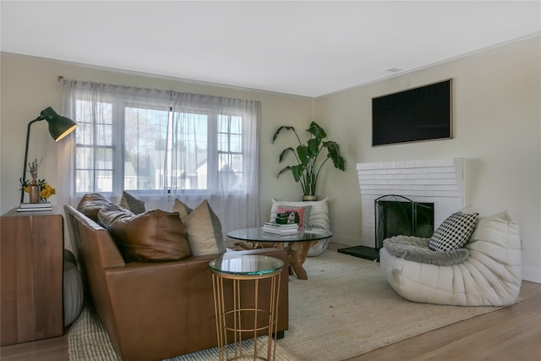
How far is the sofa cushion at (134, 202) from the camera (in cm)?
338.7
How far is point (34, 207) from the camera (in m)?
2.723
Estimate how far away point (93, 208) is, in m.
3.111
